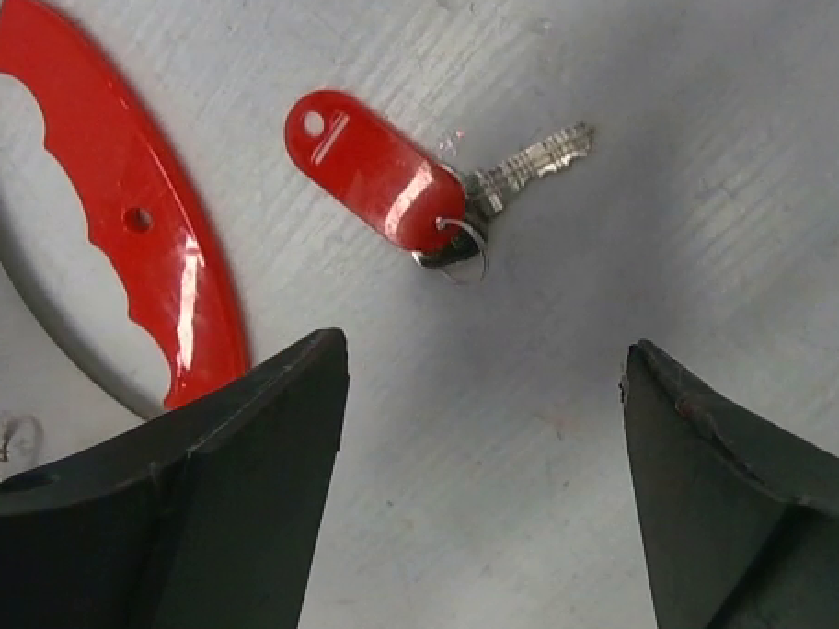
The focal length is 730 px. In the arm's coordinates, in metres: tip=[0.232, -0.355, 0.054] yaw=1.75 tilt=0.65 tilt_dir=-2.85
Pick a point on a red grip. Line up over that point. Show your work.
Red grip: pixel (144, 212)
Where the gripper would land: (499, 303)
Error right in the picture ≈ -0.092 m
Error up in the picture ≈ 0.022 m
Picture right, in the arm's axes = (cos(yaw), sin(yaw)) = (cos(1.75), sin(1.75)) = (-0.178, 0.984)
Picture up, in the arm's axes = (-sin(yaw), cos(yaw)) = (-0.984, -0.178)
Move = error right * picture right + error up * picture up = -0.092 * (-0.178, 0.984) + 0.022 * (-0.984, -0.178) = (-0.005, -0.094) m
New position = tip + move = (0.232, -0.355) + (-0.005, -0.094) = (0.227, -0.449) m
Length of the move = sqrt((-0.005)^2 + (-0.094)^2) = 0.094 m
Lined up before moving (within 0.02 m)? 0.094 >= 0.02, so no
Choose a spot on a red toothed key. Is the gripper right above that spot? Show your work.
Red toothed key: pixel (344, 144)
Where the gripper would land: (499, 303)
Error right in the picture ≈ -0.037 m
Error up in the picture ≈ 0.039 m
Picture right, in the arm's axes = (cos(yaw), sin(yaw)) = (cos(1.75), sin(1.75)) = (-0.178, 0.984)
Picture up, in the arm's axes = (-sin(yaw), cos(yaw)) = (-0.984, -0.178)
Move = error right * picture right + error up * picture up = -0.037 * (-0.178, 0.984) + 0.039 * (-0.984, -0.178) = (-0.032, -0.043) m
New position = tip + move = (0.232, -0.355) + (-0.032, -0.043) = (0.200, -0.398) m
Length of the move = sqrt((-0.032)^2 + (-0.043)^2) = 0.054 m
Lined up (within 0.02 m)? 0.054 >= 0.02, so no
